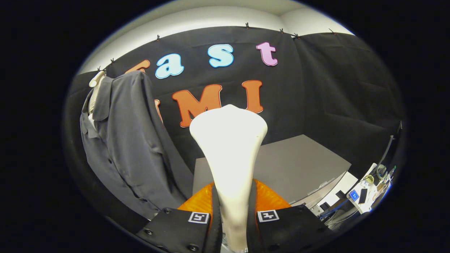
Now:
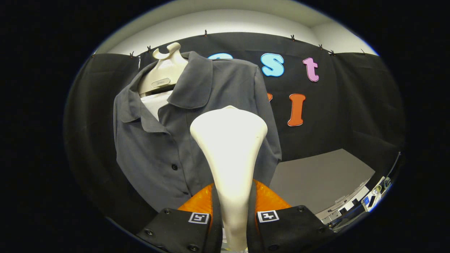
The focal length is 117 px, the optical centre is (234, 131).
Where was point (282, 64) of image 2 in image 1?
[231, 53]
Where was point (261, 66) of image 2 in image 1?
[208, 58]
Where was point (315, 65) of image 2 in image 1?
[272, 49]
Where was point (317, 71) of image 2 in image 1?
[275, 54]
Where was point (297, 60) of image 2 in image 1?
[250, 46]
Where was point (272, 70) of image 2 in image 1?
[220, 61]
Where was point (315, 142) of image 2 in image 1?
[281, 129]
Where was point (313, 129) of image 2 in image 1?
[277, 115]
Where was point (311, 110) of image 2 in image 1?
[271, 95]
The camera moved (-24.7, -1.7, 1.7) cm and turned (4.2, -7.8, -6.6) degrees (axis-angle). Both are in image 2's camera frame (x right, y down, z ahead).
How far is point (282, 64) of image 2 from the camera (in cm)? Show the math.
Same point in image 1: (231, 53)
Lens distortion: too large to triangulate
Depth: about 77.8 cm
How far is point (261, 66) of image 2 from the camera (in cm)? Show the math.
Same point in image 1: (208, 58)
Lens distortion: too large to triangulate
Depth: about 78.2 cm
